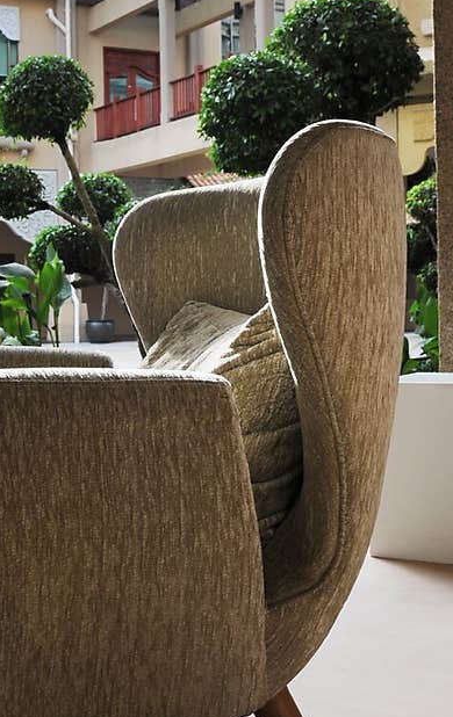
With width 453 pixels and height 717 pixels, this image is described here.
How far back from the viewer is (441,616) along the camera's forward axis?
7.90ft

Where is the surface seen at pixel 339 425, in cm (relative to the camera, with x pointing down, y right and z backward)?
(7, 12, -131)

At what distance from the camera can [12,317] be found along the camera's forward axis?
542cm

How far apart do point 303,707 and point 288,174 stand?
0.95 metres

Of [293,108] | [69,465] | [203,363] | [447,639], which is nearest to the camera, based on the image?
[69,465]

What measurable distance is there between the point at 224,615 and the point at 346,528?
20 centimetres

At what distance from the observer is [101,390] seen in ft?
3.72

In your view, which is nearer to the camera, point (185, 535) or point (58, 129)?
point (185, 535)

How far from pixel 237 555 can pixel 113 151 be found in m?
15.9

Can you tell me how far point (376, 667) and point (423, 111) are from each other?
8033 millimetres

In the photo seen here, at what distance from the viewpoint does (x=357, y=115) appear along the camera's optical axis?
445cm

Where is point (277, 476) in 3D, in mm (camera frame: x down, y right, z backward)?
(137, 58, -1414)

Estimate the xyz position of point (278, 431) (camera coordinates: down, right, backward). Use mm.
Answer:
(83, 58, -1400)

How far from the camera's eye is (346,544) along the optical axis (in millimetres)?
1347

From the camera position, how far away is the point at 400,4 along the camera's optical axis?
388 inches

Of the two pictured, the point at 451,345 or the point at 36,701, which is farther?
the point at 451,345

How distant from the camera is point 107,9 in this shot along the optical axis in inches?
683

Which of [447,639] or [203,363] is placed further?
[447,639]

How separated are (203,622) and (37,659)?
17 cm

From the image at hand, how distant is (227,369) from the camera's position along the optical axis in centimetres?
144

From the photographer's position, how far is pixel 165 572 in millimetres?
1168

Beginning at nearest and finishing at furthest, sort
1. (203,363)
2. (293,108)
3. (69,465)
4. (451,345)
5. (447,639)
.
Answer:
(69,465), (203,363), (447,639), (451,345), (293,108)
